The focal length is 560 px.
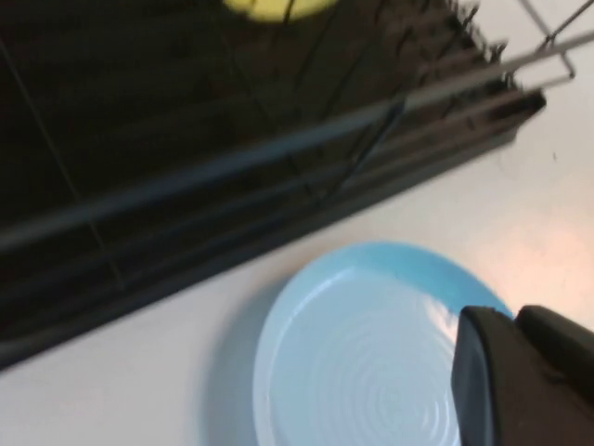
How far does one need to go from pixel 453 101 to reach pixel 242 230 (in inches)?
8.38

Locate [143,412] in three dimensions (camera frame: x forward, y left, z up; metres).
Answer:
(0.290, 0.075, -0.093)

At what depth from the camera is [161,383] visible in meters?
0.30

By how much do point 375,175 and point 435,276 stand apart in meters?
0.08

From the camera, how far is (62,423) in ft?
0.91

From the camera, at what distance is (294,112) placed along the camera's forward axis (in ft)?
1.25

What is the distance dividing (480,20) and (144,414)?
1.412 ft

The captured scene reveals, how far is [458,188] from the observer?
413 millimetres

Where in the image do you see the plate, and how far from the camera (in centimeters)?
(371, 353), 33.3 centimeters

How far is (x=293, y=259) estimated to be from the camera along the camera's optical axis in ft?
1.16

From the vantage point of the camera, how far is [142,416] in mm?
289

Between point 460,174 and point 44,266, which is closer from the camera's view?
point 44,266

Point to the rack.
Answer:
(233, 167)

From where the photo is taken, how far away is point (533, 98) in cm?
45.6

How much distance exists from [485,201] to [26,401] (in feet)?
1.06

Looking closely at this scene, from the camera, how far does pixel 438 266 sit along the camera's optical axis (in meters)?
0.36

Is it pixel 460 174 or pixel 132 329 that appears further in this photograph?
pixel 460 174

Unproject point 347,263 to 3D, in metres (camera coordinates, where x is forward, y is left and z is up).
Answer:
(0.348, -0.035, -0.020)
